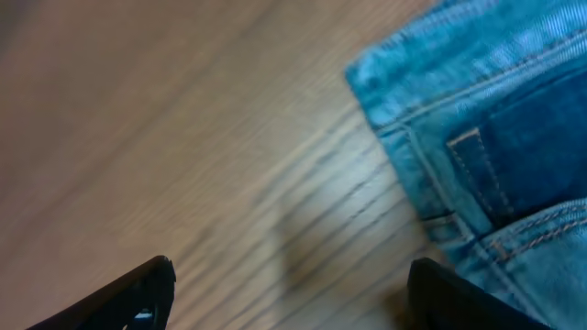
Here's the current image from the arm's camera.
pre-approach end effector alignment for the jeans at <514, 137> (cm; count left and up as positive) = -9.2, 3.0
remaining stroke from fingertips to the jeans at <514, 137> (cm) = 4.4
